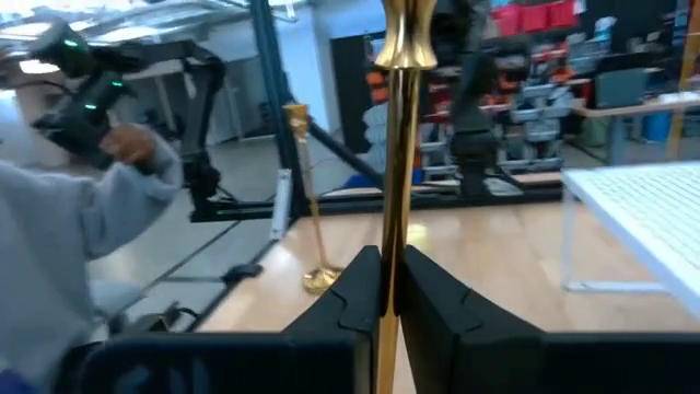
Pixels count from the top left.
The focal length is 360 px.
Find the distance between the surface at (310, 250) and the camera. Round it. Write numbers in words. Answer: Sixty-two centimetres.
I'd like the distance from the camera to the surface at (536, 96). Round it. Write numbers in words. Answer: Two hundred eleven centimetres.
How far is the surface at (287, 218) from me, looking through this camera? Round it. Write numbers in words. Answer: Seventy-three centimetres.
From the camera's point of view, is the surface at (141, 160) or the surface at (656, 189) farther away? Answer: The surface at (141, 160).
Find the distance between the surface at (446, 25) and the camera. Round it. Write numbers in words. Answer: Forty-one centimetres.
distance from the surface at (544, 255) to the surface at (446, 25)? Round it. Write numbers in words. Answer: Thirty-three centimetres.
